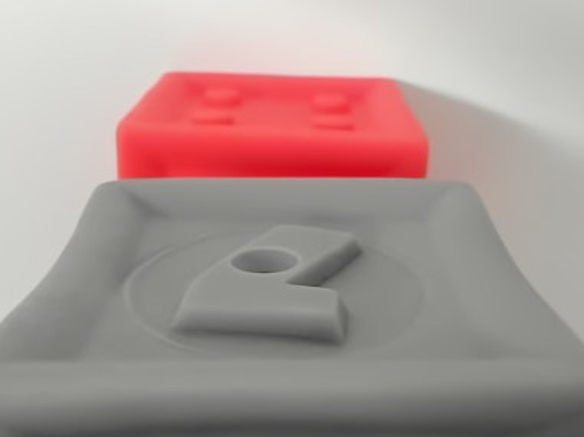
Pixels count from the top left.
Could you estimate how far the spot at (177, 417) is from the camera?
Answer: 6.7 cm
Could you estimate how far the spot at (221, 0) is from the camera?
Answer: 17.3 cm
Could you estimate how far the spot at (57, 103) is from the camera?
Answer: 18.1 cm
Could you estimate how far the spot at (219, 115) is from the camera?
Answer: 14.5 cm
